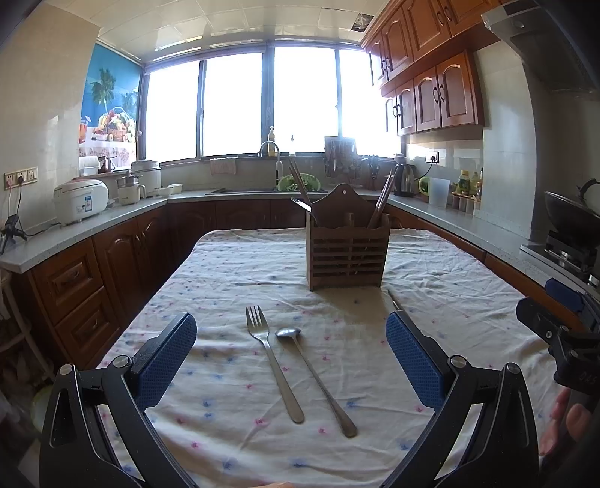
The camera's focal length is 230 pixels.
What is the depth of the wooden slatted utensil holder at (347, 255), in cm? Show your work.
Actual span ≈ 19.2 cm
Opposite edges: (347, 184), (348, 286)
Apparent span = sqrt((348 - 347)^2 + (286 - 184)^2) = 102 px
Distance from the camera = focal length * actual span / apparent span = 230 * 19.2 / 102 = 43.3 cm
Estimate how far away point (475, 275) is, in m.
0.42
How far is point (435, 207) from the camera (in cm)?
102.2
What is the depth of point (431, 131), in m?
1.20
